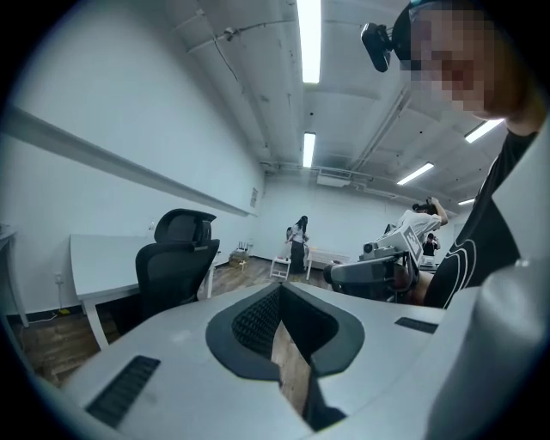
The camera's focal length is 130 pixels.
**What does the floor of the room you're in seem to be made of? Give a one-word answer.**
Wood

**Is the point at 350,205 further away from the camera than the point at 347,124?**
yes

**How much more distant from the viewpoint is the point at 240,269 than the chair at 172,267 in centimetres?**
243 cm

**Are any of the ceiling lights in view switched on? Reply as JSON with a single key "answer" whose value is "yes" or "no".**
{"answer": "yes"}

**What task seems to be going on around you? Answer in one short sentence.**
People seem to be setting up or trying out equipment in a mostly empty room.

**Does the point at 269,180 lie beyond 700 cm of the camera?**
no

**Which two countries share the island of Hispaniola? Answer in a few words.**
Haiti and the Dominican Republic

